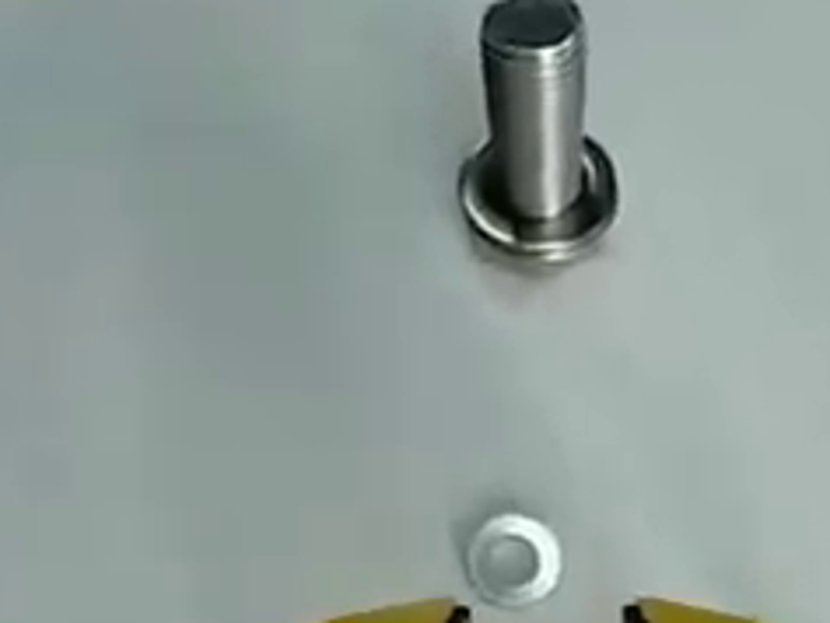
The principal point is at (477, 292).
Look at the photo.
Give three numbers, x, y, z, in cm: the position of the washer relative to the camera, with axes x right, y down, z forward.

(-0.3, 5.9, 14.6)

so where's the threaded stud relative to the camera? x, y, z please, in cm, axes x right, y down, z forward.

(0.3, -2.9, 13.9)

